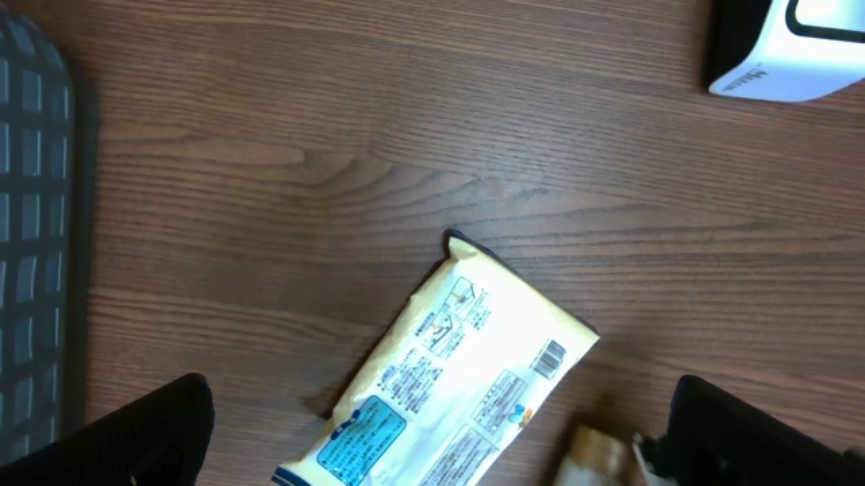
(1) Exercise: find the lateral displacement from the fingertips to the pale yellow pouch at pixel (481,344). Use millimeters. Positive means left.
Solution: -35
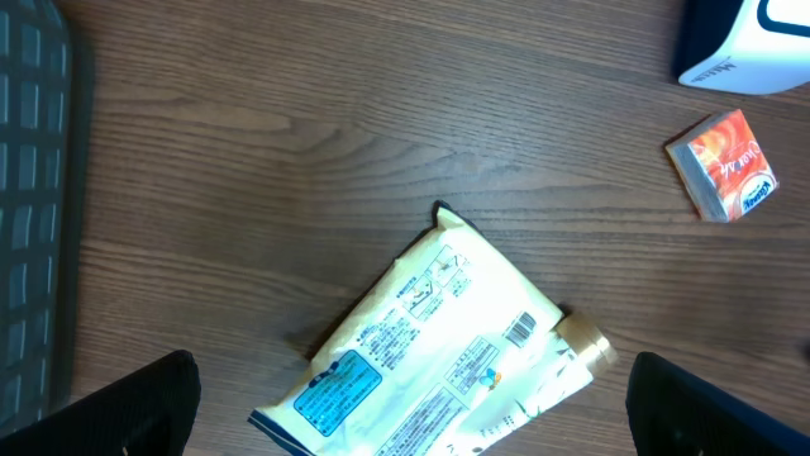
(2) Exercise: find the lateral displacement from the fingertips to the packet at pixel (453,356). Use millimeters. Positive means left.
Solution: -36
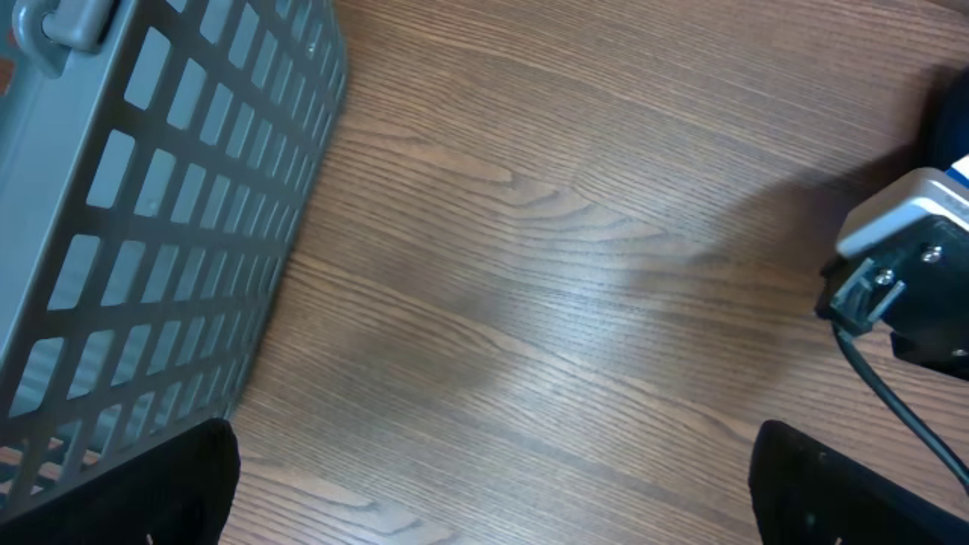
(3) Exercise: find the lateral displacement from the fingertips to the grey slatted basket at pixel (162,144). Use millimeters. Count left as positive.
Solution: 121
